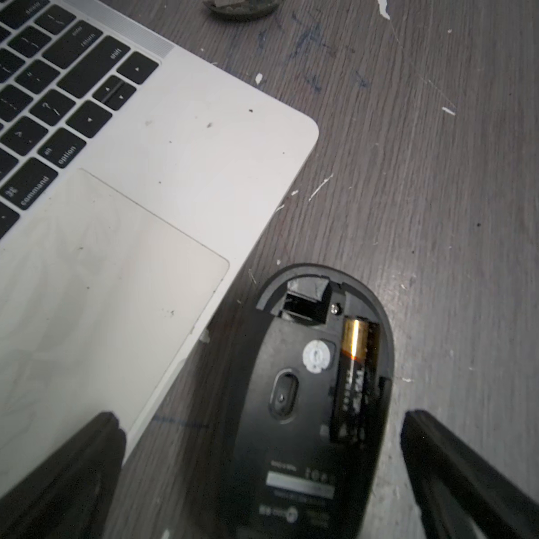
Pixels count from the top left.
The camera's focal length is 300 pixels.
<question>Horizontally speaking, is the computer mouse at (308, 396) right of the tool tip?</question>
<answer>Yes.</answer>
